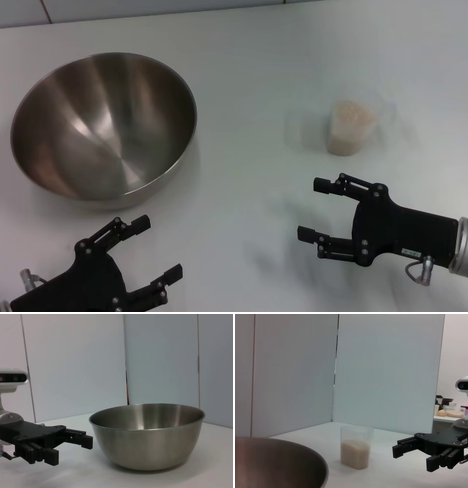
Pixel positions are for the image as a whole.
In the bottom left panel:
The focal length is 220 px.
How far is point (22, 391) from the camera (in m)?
0.783
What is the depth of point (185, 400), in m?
0.723
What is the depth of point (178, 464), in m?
0.410
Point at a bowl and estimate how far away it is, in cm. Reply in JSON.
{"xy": [147, 435], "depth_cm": 33.2}
